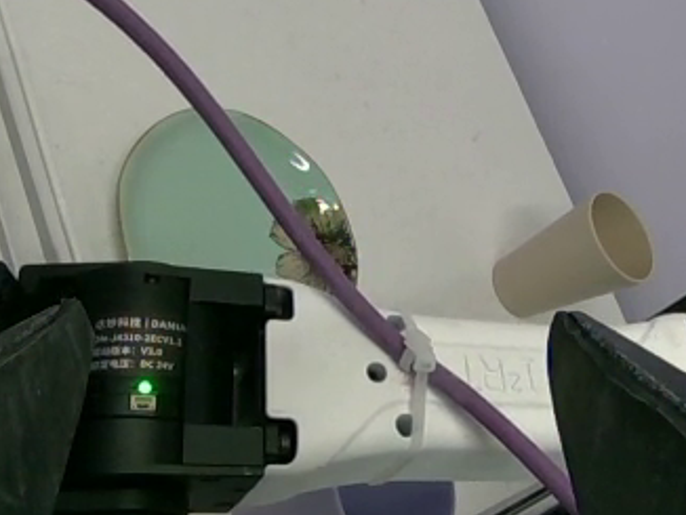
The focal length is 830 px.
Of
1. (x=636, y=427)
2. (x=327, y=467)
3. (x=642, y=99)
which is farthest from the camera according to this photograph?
(x=642, y=99)

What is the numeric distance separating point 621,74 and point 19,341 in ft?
2.955

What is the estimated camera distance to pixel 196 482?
24.2 centimetres

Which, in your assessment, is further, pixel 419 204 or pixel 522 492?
pixel 419 204

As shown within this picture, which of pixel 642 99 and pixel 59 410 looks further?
pixel 642 99

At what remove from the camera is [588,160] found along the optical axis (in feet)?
3.157

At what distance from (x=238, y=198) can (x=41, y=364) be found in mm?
500

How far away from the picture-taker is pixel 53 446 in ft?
0.444

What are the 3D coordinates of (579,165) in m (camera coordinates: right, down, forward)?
(0.281, -0.110, 0.972)

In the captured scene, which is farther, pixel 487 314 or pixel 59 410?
pixel 487 314

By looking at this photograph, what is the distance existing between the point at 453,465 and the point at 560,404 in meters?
0.154

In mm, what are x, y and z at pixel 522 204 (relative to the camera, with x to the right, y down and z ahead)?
(190, -56, 868)

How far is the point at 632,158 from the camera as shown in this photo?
0.923m

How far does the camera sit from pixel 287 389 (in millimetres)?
255

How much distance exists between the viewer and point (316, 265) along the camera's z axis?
10.82 inches

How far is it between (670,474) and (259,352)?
17.5cm

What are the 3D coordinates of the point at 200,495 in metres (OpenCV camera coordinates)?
(-0.043, 0.072, 0.253)

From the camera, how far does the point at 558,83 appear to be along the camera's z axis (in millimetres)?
977

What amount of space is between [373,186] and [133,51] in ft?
0.776

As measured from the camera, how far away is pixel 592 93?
3.108 ft

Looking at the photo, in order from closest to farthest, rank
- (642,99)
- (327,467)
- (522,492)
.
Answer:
1. (327,467)
2. (522,492)
3. (642,99)

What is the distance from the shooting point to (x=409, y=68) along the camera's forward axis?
0.839 meters

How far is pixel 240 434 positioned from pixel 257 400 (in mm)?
12
